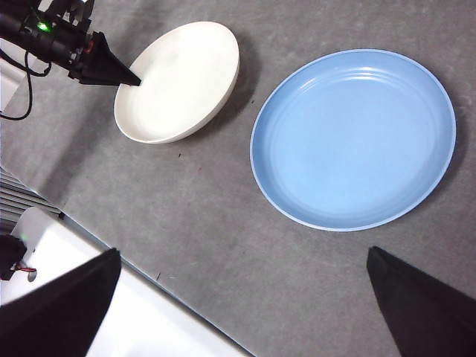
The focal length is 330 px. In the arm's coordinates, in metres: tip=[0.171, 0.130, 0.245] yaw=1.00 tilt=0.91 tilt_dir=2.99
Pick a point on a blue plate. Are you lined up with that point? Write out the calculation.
Blue plate: pixel (354, 135)
Where the gripper would land, going straight down: (358, 305)
Offset right in the image ≈ 0.021 m
Offset up in the image ≈ 0.166 m
Image right, in the arm's axes = (cos(yaw), sin(yaw)) = (cos(1.00), sin(1.00)) = (0.540, 0.841)
Image up, in the arm's axes = (-sin(yaw), cos(yaw)) = (-0.841, 0.540)
Move = offset right · image right + offset up · image up = 0.021 · (0.540, 0.841) + 0.166 · (-0.841, 0.540) = (-0.128, 0.107) m
Target = tip + move = (0.171, 0.130) + (-0.128, 0.107) = (0.043, 0.237) m
Distance to move = √((-0.128)² + 0.107²) = 0.167 m
Lined up (within 0.02 m)? 0.167 ≥ 0.02, so no
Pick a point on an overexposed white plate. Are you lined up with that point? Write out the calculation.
Overexposed white plate: pixel (187, 70)
Where the gripper would land, going straight down: (358, 305)
Offset right in the image ≈ -0.192 m
Offset up in the image ≈ 0.325 m
Image right, in the arm's axes = (cos(yaw), sin(yaw)) = (cos(1.00), sin(1.00)) = (0.540, 0.841)
Image up, in the arm's axes = (-sin(yaw), cos(yaw)) = (-0.841, 0.540)
Move = offset right · image right + offset up · image up = -0.192 · (0.540, 0.841) + 0.325 · (-0.841, 0.540) = (-0.377, 0.014) m
Target = tip + move = (0.171, 0.130) + (-0.377, 0.014) = (-0.206, 0.144) m
Distance to move = √((-0.377)² + 0.014²) = 0.377 m
Lined up (within 0.02 m)? 0.377 ≥ 0.02, so no
